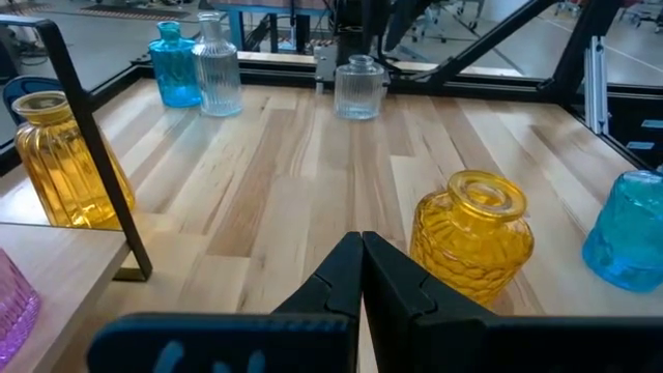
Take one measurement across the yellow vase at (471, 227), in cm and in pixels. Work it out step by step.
Real size ~ 7.0 cm
Edges: (428, 194), (521, 265)
Size in the image = sqrt((521 - 428)**2 + (265 - 194)**2) = 117 px
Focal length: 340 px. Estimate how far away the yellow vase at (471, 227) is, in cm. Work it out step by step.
Distance from the camera = focal length * real size / size in the image = 340 * 7.0 / 117 = 20.3 cm
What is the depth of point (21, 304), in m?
0.17
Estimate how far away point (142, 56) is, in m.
0.60
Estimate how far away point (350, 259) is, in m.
0.08
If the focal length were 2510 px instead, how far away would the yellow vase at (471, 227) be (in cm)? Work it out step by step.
Distance from the camera = focal length * real size / size in the image = 2510 * 7.0 / 117 = 150.2 cm
